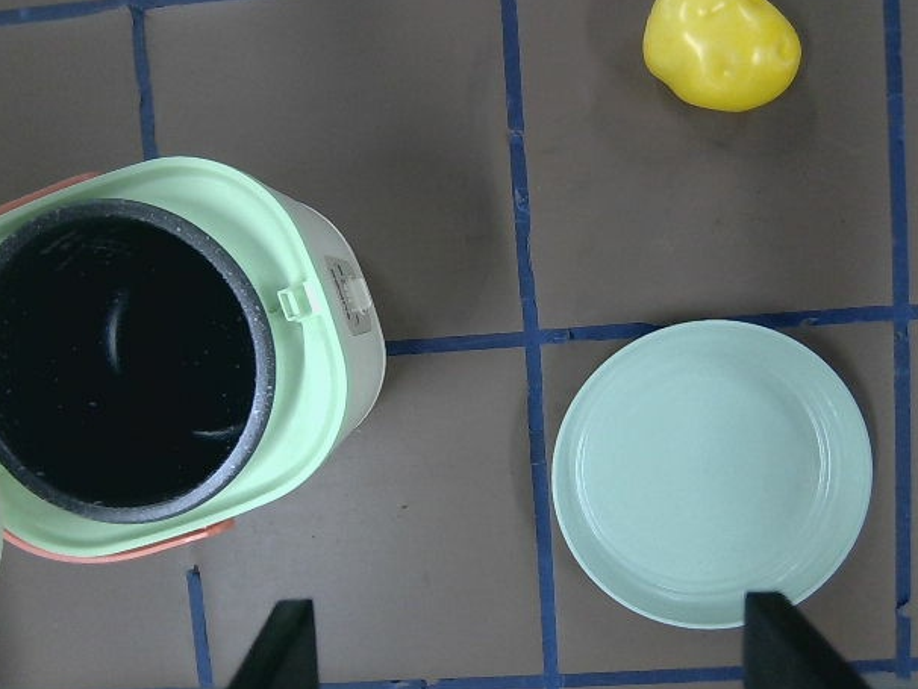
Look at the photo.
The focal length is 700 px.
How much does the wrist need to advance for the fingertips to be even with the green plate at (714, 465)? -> 0.300 m along the approach axis.
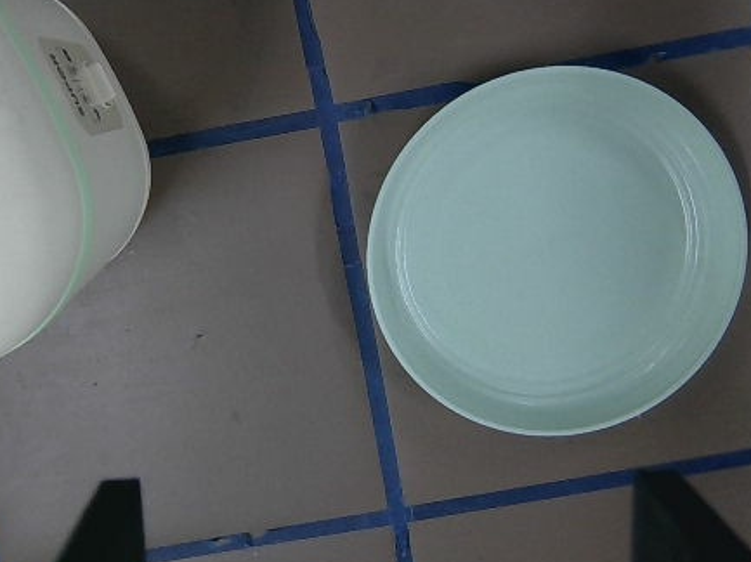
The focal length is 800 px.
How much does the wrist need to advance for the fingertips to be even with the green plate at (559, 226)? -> 0.283 m along the approach axis.
